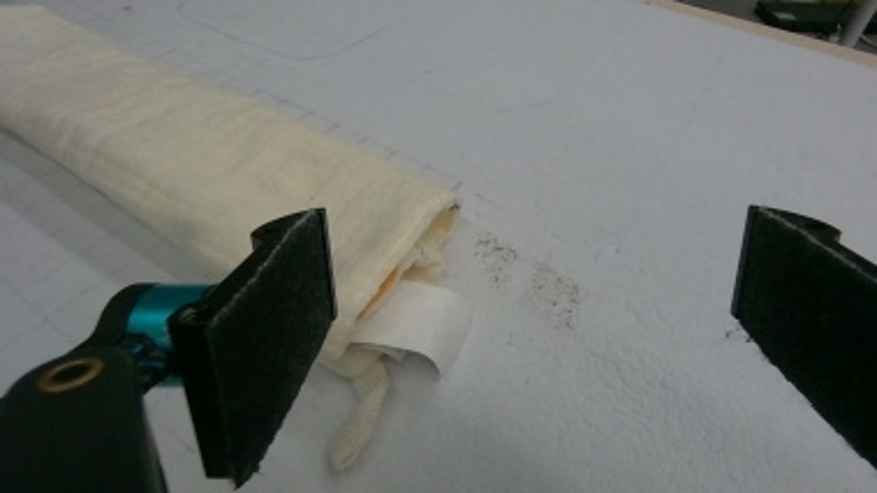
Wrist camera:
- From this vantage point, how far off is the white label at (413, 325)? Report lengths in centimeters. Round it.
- Its depth is about 17 cm.
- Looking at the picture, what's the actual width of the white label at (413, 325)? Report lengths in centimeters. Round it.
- Maybe 3 cm.
